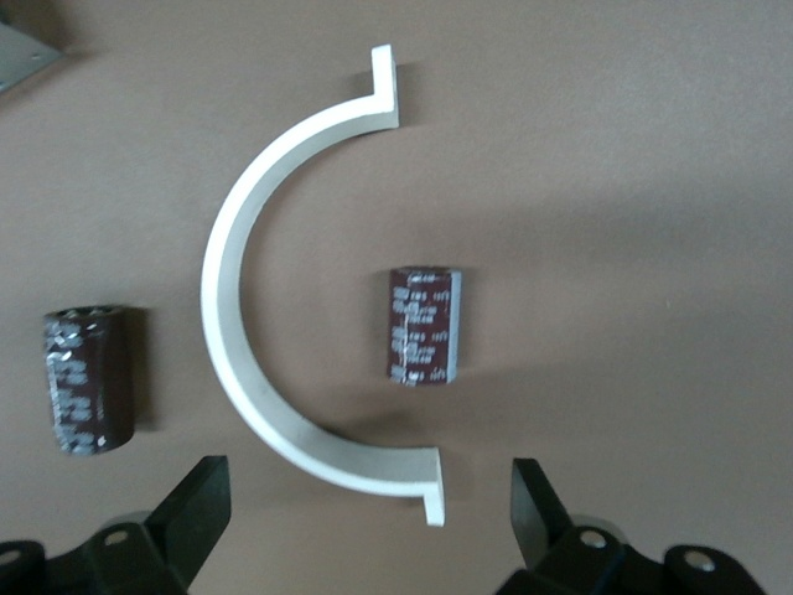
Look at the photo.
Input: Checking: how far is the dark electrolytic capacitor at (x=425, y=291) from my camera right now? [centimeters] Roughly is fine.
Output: about 19 cm
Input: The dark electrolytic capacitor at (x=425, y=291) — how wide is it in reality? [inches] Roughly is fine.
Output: about 1 in
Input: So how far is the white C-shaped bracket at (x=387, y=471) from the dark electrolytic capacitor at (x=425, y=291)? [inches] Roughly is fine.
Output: about 3 in
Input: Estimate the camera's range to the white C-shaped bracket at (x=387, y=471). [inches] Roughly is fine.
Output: about 8 in
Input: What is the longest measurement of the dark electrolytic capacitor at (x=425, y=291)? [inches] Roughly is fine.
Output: about 2 in
